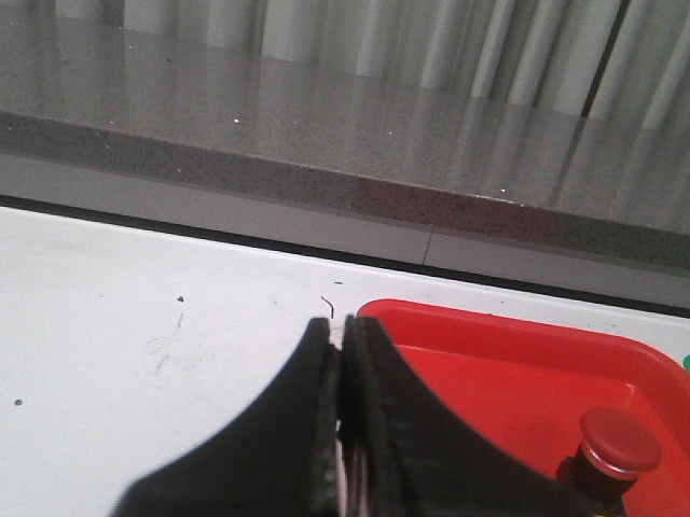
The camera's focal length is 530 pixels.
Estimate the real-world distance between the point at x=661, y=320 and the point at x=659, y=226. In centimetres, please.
10.2 centimeters.
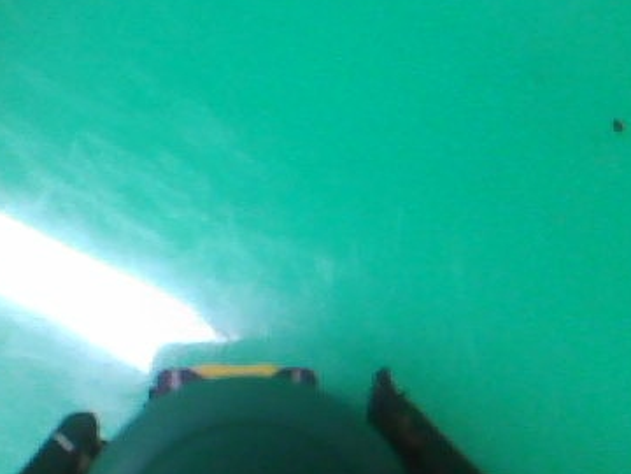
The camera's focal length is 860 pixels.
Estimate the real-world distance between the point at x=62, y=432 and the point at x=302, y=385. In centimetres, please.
3.0 centimeters.
